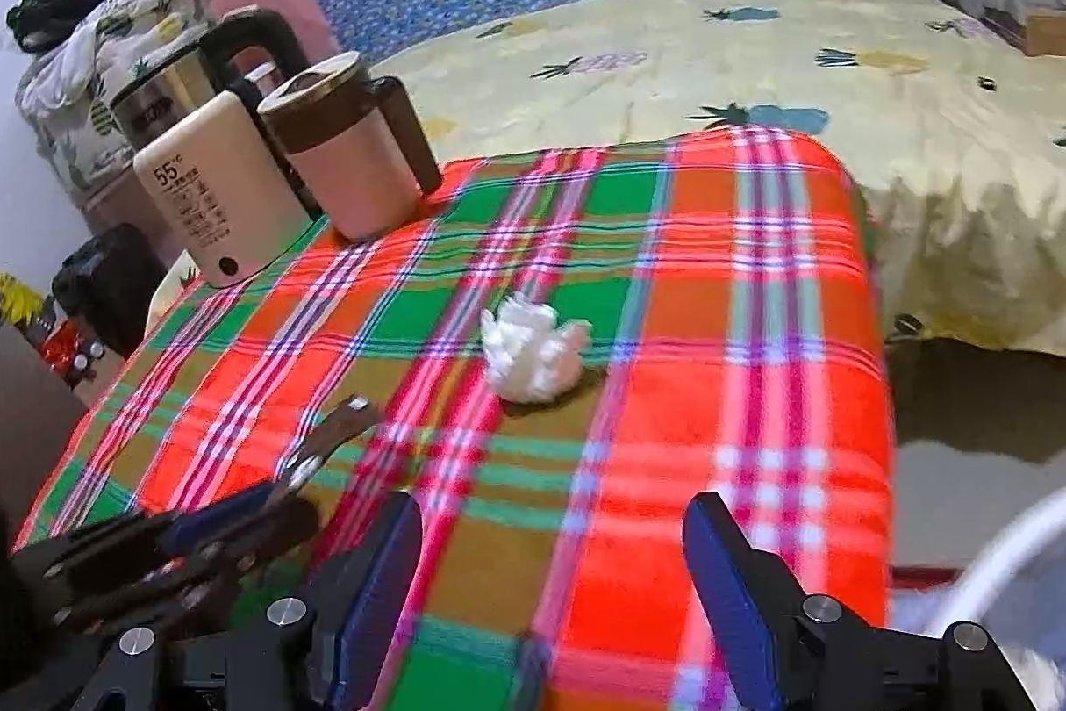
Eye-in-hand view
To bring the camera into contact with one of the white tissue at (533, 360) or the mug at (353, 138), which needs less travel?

The white tissue.

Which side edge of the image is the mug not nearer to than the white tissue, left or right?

Right.

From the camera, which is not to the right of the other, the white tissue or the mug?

The mug.

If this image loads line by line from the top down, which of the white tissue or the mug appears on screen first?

The mug.

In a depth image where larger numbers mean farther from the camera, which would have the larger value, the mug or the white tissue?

The mug.

